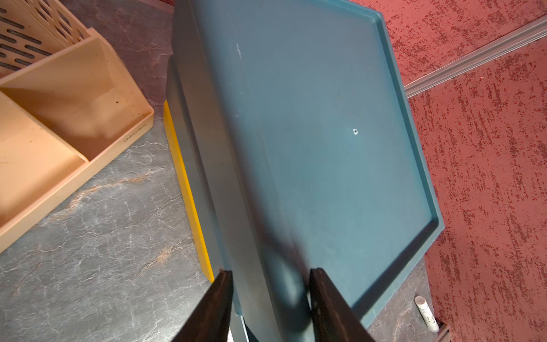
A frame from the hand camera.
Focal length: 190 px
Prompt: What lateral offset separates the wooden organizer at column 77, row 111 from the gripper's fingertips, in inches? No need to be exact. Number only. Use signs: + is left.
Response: 9

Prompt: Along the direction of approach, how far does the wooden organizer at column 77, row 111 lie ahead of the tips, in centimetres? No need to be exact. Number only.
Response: 17

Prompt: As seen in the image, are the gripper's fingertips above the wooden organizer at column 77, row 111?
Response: no

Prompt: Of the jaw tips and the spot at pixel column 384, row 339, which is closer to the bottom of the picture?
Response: the spot at pixel column 384, row 339

